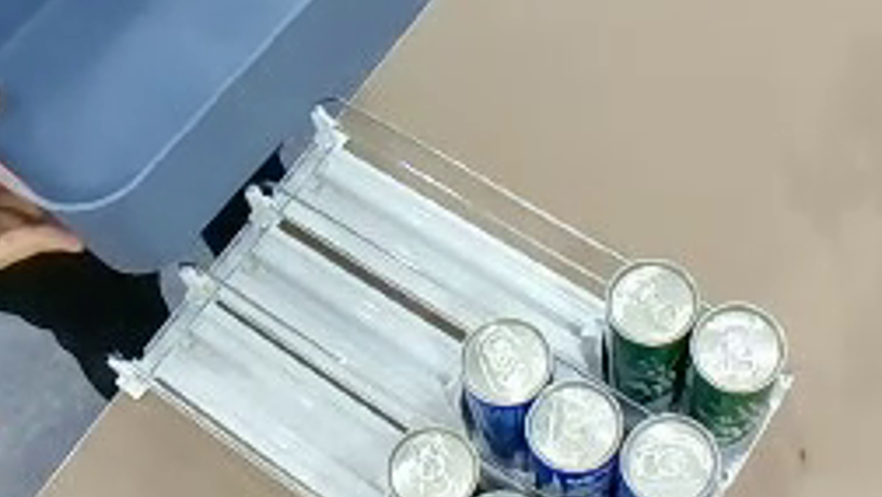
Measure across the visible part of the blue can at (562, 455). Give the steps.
Actual size ≈ 4.6 cm
Edge pixels: (530, 455), (617, 455)
Apparent size = 617 - 530 = 87 px
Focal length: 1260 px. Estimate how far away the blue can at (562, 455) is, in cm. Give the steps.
Depth = focal length × actual size / apparent size = 1260 × 4.6 / 87 = 66.6 cm
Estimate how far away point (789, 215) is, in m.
0.842
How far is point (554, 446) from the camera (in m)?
0.647
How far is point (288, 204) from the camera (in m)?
0.895
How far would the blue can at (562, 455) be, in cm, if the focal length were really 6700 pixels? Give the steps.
Depth = focal length × actual size / apparent size = 6700 × 4.6 / 87 = 354.3 cm
